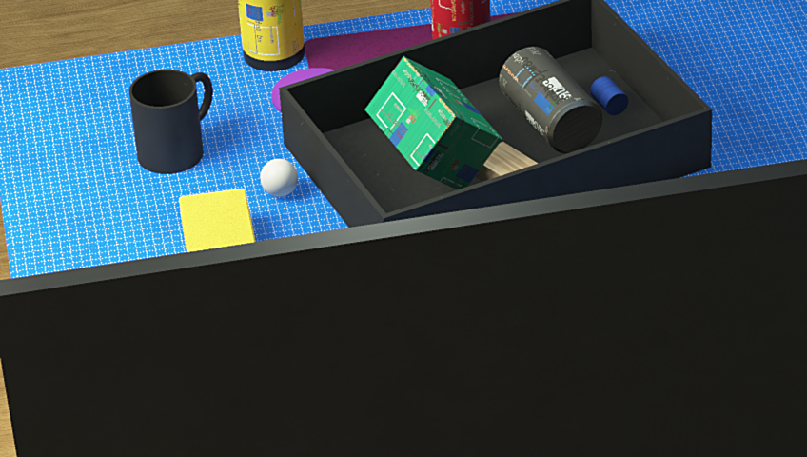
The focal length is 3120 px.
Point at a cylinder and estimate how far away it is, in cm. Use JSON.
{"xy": [609, 95], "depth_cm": 335.8}
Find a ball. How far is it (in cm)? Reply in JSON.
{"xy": [279, 177], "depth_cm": 326.5}
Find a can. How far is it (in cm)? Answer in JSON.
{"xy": [550, 100], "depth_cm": 329.6}
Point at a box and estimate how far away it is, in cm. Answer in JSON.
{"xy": [433, 124], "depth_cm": 323.2}
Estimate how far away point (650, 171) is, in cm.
326.0
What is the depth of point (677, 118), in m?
3.240
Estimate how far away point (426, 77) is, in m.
3.283
